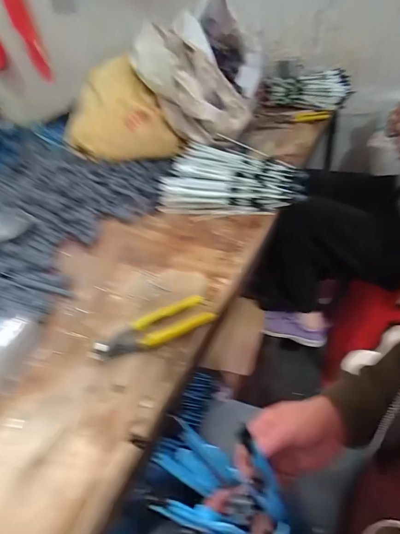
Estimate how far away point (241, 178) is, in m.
0.68
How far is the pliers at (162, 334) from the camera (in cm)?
43.5
